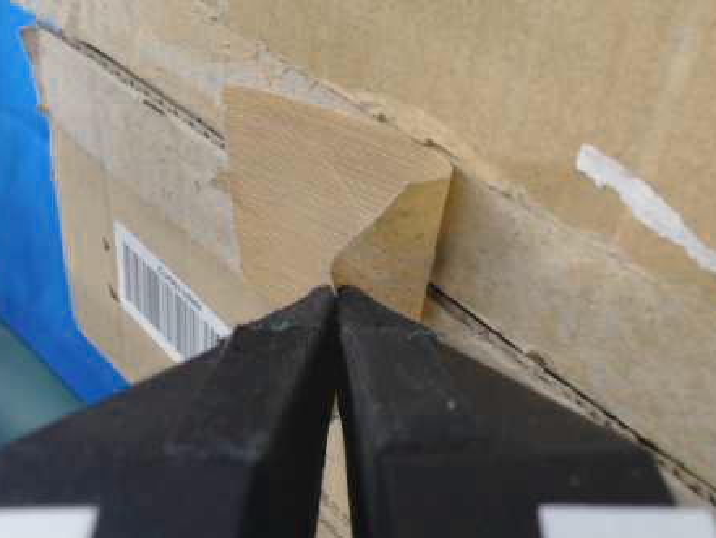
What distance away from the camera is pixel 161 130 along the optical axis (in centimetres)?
24.8

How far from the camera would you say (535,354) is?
17.8 centimetres

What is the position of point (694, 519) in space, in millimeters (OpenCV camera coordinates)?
(23, 17, 71)

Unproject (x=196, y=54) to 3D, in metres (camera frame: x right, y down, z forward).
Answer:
(-0.036, -0.048, 0.230)

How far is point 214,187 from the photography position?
0.24 meters

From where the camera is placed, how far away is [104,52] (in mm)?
262

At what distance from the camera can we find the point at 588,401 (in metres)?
0.17

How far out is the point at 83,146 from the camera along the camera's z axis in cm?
28.7

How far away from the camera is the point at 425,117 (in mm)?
183

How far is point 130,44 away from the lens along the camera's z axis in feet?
0.82
